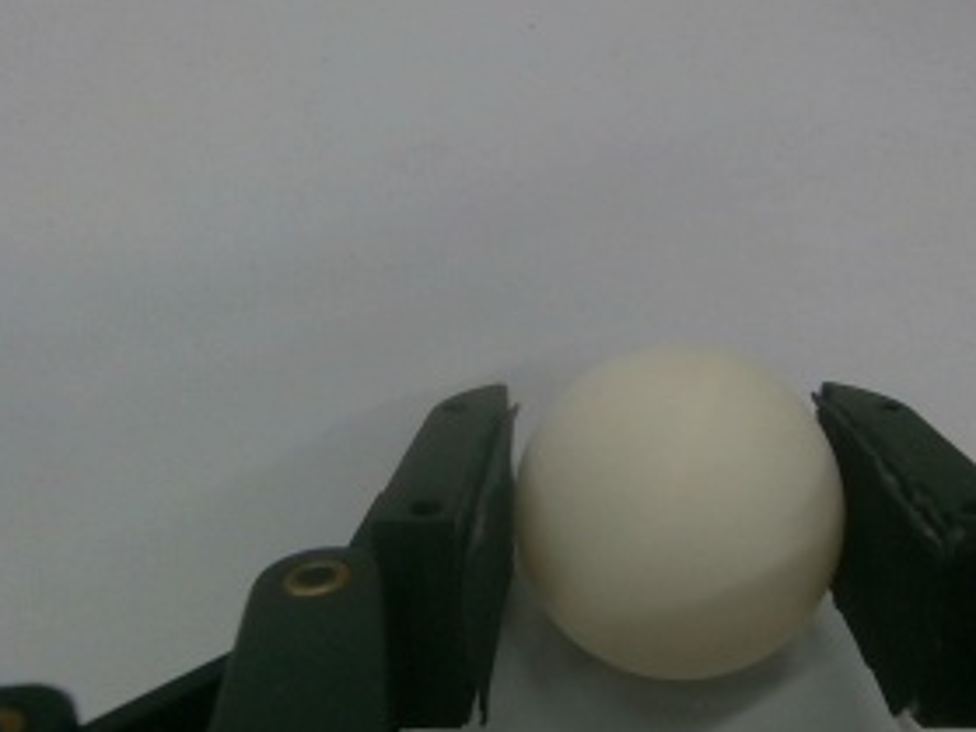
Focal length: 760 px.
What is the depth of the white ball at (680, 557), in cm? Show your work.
Physical size ~ 3.5 cm
Endpoints: (680, 351), (680, 677)
Size in pixels = 677 - 351 = 326 px
Distance = focal length * physical size / size in pixels = 760 * 3.5 / 326 = 8.2 cm
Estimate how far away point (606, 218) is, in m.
0.144
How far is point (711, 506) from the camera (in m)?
0.075
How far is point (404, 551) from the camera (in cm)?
6.7
